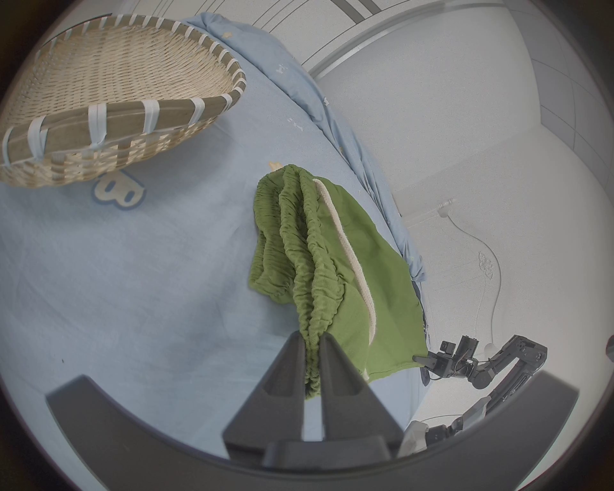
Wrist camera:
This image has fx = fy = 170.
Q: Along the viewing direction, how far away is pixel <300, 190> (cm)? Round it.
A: It's about 13 centimetres away.
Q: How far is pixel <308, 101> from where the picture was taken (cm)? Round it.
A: It's roughly 47 centimetres from the lens.
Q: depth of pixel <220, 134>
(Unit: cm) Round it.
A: It's about 17 centimetres away.
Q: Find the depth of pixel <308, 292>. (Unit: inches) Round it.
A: Estimated at 4 inches.
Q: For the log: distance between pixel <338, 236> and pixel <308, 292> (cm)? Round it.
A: Roughly 5 centimetres in a straight line.
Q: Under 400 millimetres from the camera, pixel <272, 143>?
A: yes
